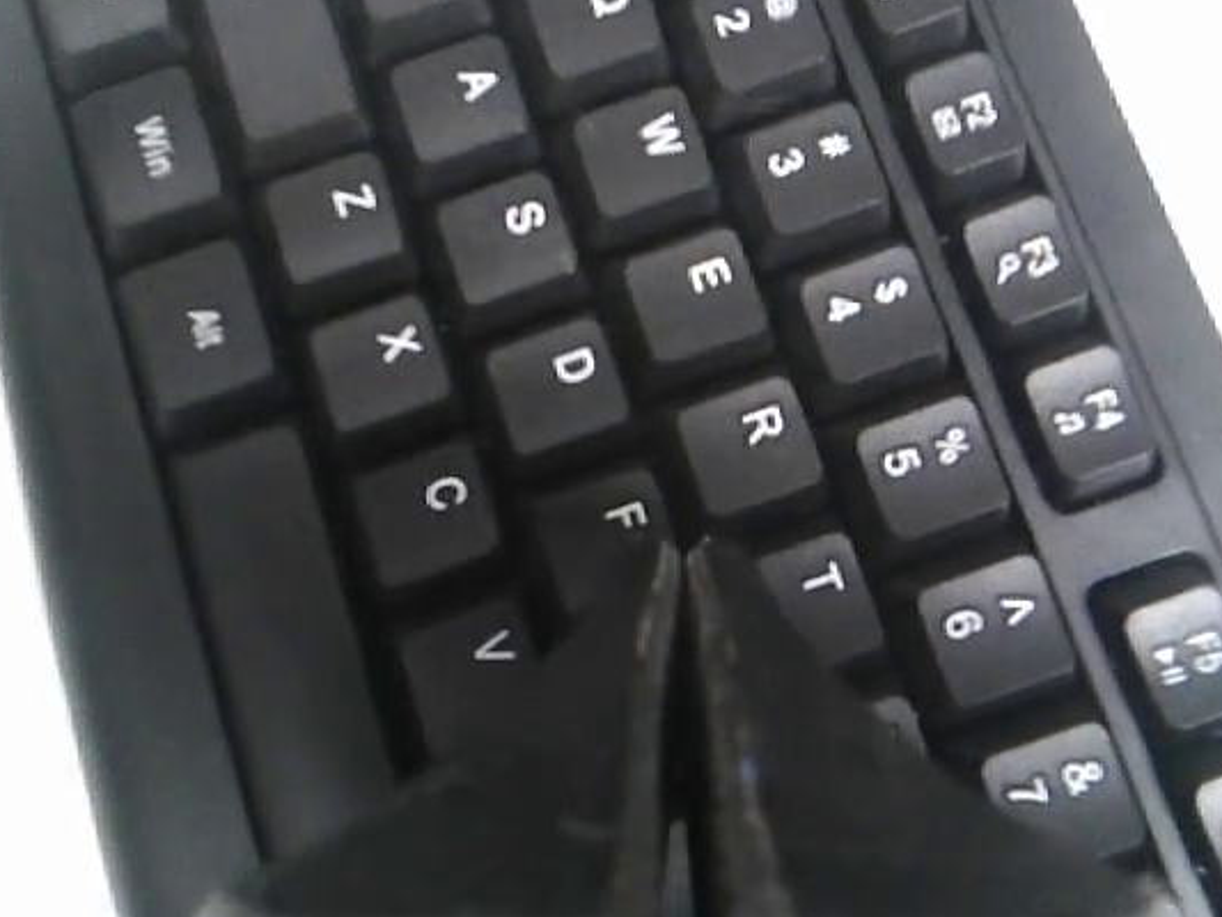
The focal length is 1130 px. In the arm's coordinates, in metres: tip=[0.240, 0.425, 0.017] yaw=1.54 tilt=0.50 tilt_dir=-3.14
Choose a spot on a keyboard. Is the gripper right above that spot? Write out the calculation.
Keyboard: pixel (482, 230)
Going straight down, the gripper lands at: (681, 674)
Error right in the picture ≈ -0.025 m
Error up in the picture ≈ 0.052 m
Picture right, in the arm's axes = (cos(yaw), sin(yaw)) = (cos(1.54), sin(1.54)) = (0.031, 1.000)
Picture up, in the arm's axes = (-sin(yaw), cos(yaw)) = (-1.000, 0.031)
Move = error right × picture right + error up × picture up = -0.025 × (0.031, 1.000) + 0.052 × (-1.000, 0.031) = (-0.053, -0.023) m
Target = tip + move = (0.240, 0.425) + (-0.053, -0.023) = (0.187, 0.402) m
Distance to move = √((-0.053)² + (-0.023)²) = 0.058 m
Lined up (within 0.02 m)? 0.058 ≥ 0.02, so no
